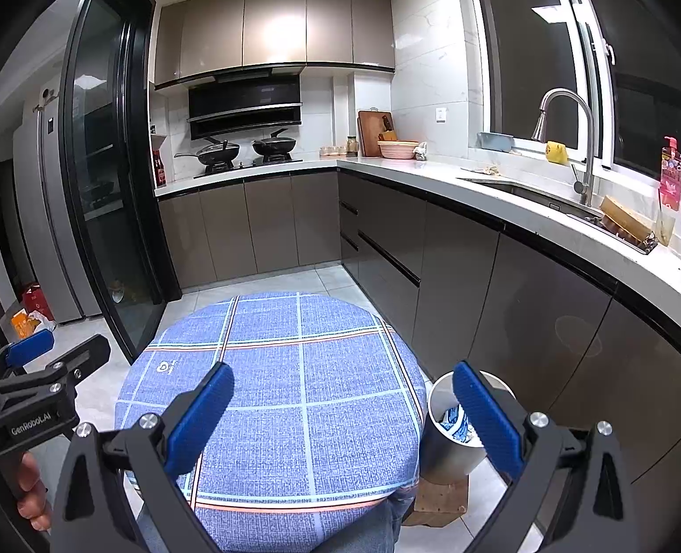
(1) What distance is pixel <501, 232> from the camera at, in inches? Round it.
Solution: Roughly 23 in from the viewpoint.
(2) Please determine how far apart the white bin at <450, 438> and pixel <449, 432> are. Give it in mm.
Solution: About 123 mm apart.
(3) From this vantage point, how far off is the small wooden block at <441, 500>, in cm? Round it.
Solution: I'd say 44 cm.
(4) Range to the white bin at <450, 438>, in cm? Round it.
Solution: Somewhere near 38 cm.
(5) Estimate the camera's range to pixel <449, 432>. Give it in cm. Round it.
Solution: Looks like 48 cm.
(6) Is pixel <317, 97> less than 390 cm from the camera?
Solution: Yes.
